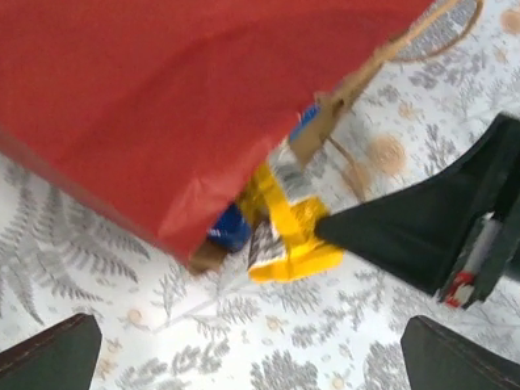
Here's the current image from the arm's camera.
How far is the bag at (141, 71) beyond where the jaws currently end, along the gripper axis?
Roughly 16.8cm
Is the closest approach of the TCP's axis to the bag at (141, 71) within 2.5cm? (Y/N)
N
